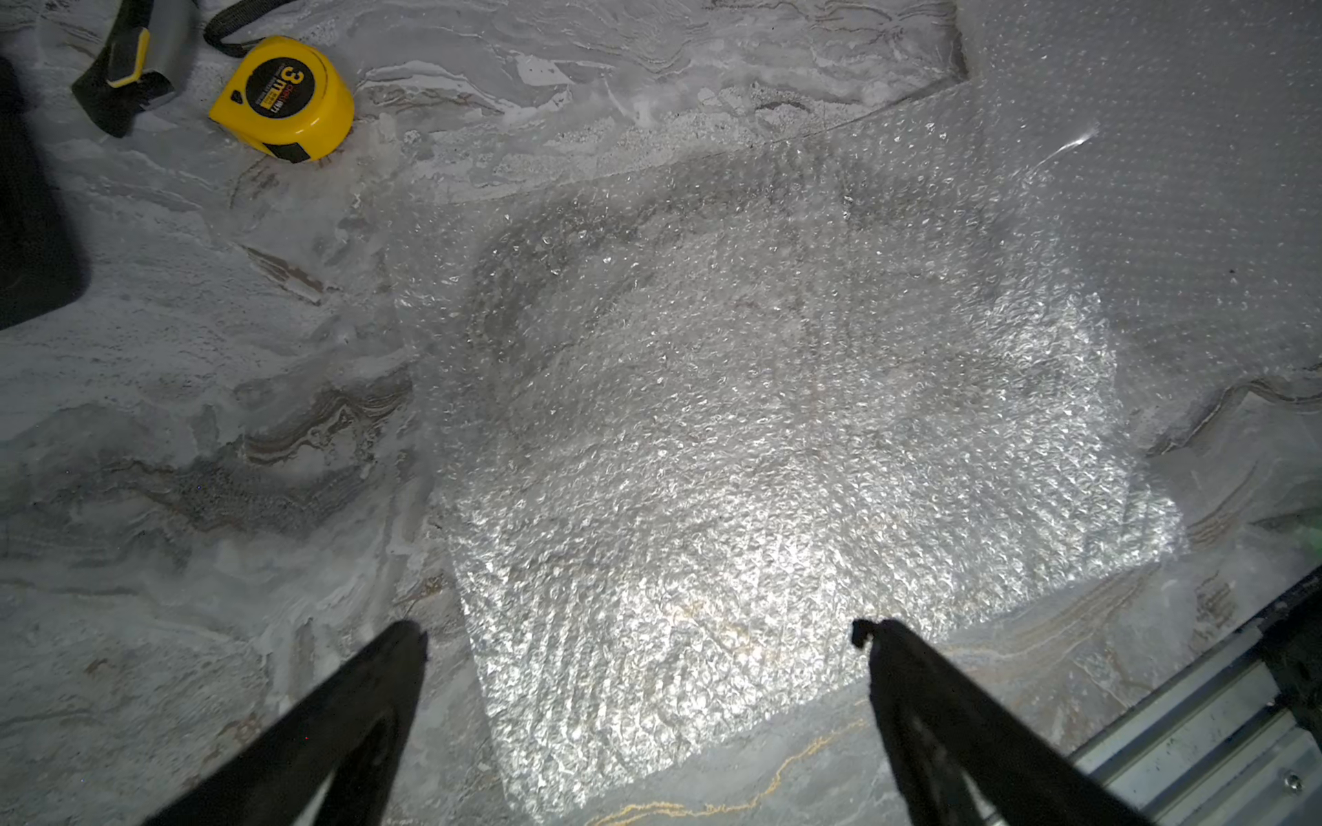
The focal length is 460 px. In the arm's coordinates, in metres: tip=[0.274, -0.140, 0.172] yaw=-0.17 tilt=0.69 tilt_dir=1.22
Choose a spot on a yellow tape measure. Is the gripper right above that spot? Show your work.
Yellow tape measure: at (284, 96)
Going straight down, the gripper lands at: (611, 557)
Offset right in the image ~ -0.177 m
Offset up in the image ~ 0.226 m
Image right, in the arm's axes = (cos(yaw), sin(yaw)) = (cos(-0.17), sin(-0.17)) = (0.986, -0.169)
Image up, in the arm's axes = (-sin(yaw), cos(yaw)) = (0.169, 0.986)
Move = offset right * image right + offset up * image up = -0.177 * (0.986, -0.169) + 0.226 * (0.169, 0.986) = (-0.136, 0.253) m
New position = tip + move = (0.274, -0.140) + (-0.136, 0.253) = (0.138, 0.113) m
Distance to move = sqrt((-0.136)**2 + 0.253**2) = 0.287 m
Lined up (within 0.02 m)? 0.287 >= 0.02, so no
